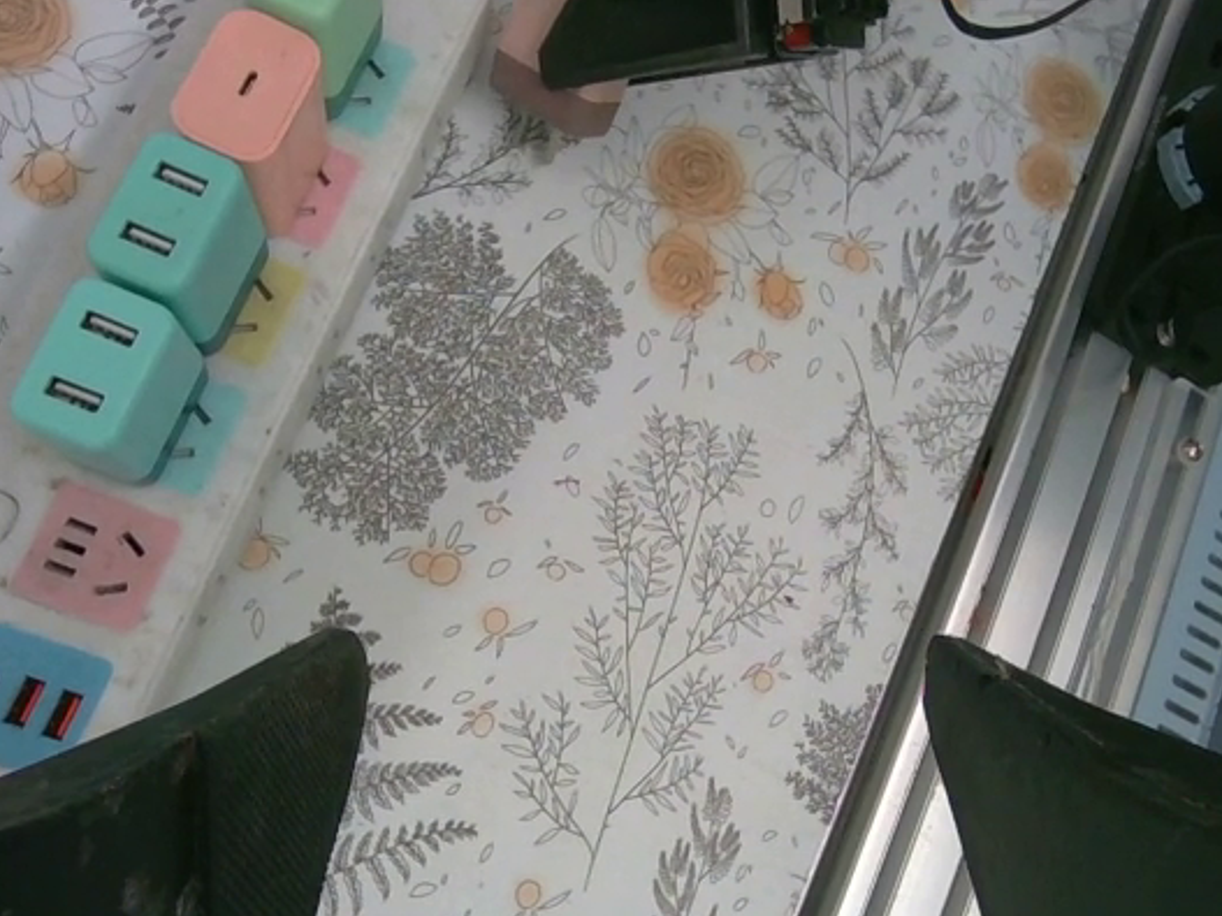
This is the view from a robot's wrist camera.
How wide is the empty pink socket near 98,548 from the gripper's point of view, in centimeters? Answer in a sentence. Width-wise, the empty pink socket near 98,548 comes in at 3.4 centimeters.
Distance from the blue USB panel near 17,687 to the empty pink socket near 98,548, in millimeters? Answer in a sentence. Going straight from the empty pink socket near 98,548 to the blue USB panel near 17,687 covers 42 millimeters.
